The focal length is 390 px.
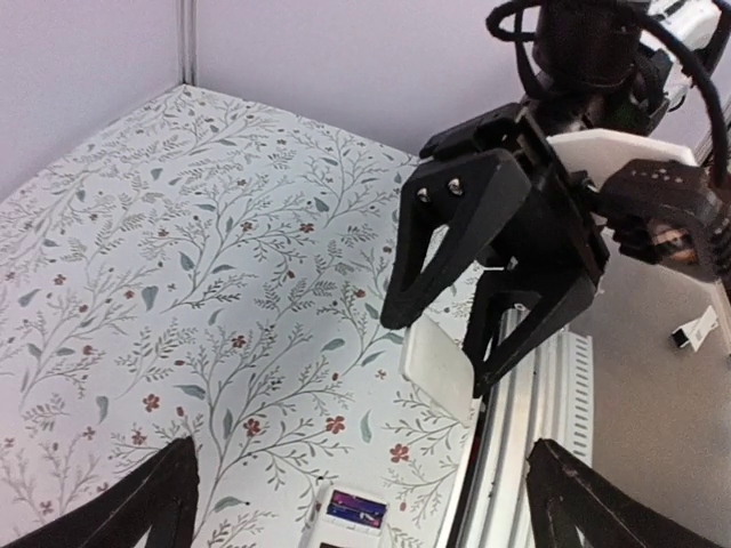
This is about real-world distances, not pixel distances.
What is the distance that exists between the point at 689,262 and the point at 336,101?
69.1cm

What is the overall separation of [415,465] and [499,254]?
0.218 meters

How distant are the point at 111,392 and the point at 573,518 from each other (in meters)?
0.367

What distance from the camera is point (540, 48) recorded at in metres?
0.168

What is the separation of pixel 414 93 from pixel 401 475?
23.40 inches

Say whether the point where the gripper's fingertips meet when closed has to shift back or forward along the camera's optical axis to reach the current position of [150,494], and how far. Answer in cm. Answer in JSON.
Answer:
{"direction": "back", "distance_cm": 2.6}

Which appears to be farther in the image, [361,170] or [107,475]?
[361,170]

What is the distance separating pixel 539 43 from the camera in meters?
0.167

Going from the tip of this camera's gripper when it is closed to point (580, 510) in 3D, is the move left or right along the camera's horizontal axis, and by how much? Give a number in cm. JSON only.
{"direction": "right", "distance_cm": 4.7}

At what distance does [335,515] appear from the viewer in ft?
0.860

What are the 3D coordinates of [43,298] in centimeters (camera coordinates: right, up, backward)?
(-35.8, -3.4, -33.7)

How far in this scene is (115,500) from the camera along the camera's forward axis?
0.059 meters

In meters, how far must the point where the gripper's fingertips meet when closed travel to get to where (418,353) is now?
0.053

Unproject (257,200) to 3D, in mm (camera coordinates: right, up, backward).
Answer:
(-140, 91, -503)

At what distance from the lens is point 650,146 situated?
0.109m

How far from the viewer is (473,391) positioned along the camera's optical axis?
16.3cm

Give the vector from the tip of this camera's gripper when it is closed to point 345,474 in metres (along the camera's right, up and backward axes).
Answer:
(-0.014, -0.123, -0.206)

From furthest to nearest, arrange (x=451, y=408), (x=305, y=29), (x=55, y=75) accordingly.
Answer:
1. (x=305, y=29)
2. (x=55, y=75)
3. (x=451, y=408)

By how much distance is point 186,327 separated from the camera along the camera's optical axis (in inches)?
14.19

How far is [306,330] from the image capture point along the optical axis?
0.388 m

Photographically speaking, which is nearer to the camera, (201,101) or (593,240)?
(593,240)

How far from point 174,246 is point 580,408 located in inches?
20.00

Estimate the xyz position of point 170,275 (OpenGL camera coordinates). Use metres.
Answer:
(-0.212, -0.008, -0.397)

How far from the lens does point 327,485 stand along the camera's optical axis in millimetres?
290

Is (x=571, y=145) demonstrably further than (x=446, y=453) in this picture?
No

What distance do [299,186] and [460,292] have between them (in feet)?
0.868

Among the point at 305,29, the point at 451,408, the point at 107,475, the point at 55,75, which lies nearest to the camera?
the point at 451,408
